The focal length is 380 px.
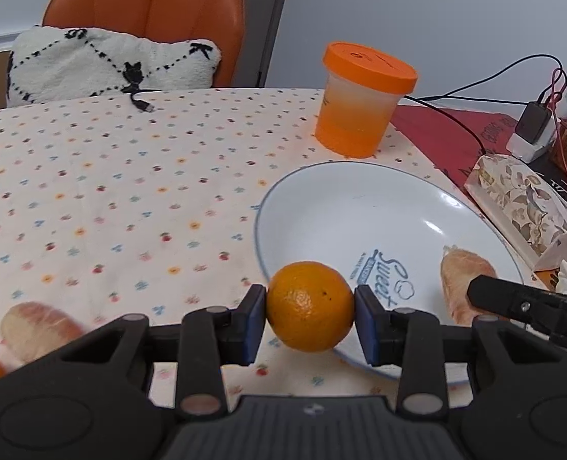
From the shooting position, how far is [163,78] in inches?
27.26

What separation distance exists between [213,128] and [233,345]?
13.06 inches

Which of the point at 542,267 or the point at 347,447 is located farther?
the point at 542,267

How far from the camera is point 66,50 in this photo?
0.611 m

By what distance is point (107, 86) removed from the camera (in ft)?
2.180

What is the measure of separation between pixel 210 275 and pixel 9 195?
0.630 ft

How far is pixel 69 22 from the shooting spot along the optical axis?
2.132 ft

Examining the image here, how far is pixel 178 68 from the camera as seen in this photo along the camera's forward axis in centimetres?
69.1

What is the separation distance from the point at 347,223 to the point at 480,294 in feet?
0.508

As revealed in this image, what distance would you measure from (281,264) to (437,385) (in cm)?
18.0

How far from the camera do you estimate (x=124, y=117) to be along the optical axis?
0.381m

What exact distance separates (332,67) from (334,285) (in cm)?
28.3

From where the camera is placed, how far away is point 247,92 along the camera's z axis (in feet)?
1.602

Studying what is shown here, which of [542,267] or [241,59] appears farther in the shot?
[241,59]

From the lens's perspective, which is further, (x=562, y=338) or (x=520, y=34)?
(x=520, y=34)

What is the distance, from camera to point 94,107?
0.387 metres

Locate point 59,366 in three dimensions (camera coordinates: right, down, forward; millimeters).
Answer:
(-48, 29, 67)

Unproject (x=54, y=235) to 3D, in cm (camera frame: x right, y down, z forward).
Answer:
(-17.1, 0.7, 24.6)

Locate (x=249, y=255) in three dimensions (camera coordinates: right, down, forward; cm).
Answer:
(-2.4, 1.8, 27.4)

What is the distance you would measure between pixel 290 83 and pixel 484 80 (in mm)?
994

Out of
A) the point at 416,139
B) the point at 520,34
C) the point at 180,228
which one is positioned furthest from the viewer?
the point at 520,34

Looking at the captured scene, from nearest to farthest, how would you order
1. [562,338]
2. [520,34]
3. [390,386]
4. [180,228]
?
[562,338] → [390,386] → [180,228] → [520,34]

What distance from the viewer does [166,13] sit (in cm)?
73.7
